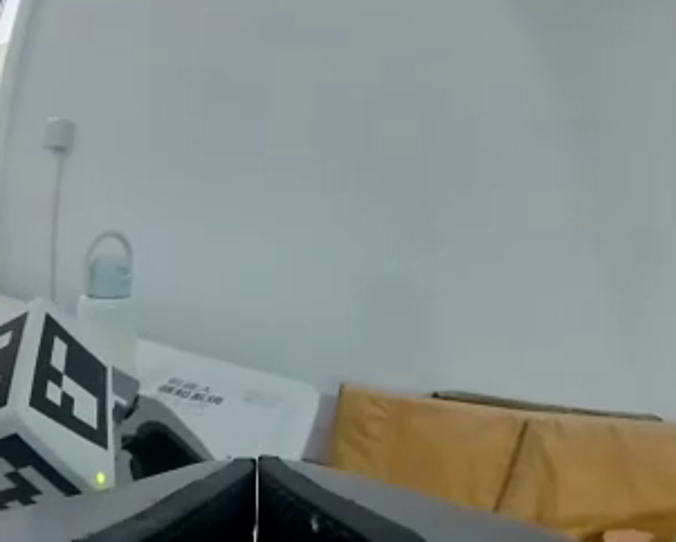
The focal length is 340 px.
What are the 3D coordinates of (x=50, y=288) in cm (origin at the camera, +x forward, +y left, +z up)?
(76.4, 83.1, -4.2)

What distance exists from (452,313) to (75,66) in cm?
117.9

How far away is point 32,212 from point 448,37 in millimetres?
1182

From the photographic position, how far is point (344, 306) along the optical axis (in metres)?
0.701

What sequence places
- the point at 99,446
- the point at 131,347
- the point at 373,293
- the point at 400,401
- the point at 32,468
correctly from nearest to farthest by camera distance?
the point at 32,468
the point at 99,446
the point at 131,347
the point at 400,401
the point at 373,293

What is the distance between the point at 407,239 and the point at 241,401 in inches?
17.43

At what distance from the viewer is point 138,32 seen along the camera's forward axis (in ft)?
2.275

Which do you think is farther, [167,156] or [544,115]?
[167,156]

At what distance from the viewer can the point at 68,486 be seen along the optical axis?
0.091 metres

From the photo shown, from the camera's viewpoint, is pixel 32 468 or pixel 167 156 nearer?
pixel 32 468

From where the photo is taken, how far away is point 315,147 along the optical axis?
2.245ft

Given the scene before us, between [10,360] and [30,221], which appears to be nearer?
[10,360]

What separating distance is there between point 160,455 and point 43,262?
936mm

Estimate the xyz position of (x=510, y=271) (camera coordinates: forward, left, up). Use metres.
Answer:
(0.671, -0.344, 0.003)

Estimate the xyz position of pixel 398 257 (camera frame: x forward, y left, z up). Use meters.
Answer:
(0.687, -0.120, 0.027)

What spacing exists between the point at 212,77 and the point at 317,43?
247 millimetres

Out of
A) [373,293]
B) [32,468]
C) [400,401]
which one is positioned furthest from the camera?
[373,293]

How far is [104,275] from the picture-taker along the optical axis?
14.23 inches

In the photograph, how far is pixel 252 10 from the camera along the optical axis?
669mm

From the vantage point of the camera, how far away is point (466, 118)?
2.156 ft

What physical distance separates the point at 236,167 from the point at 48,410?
2.223ft

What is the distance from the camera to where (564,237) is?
65.8cm

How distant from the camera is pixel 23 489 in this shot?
0.083 meters
